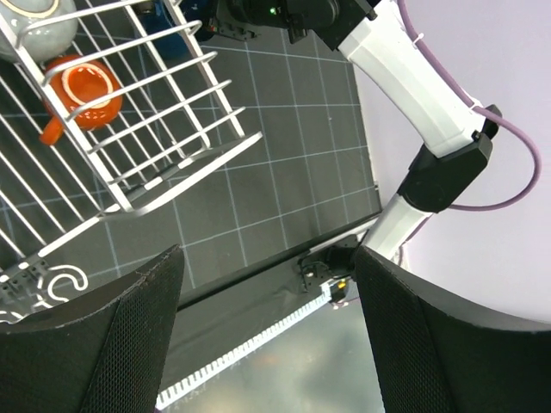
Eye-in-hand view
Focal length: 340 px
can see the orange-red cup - yep
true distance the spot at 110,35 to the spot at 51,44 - 0.162 meters
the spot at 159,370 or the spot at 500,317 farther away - the spot at 159,370
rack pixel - 172,129
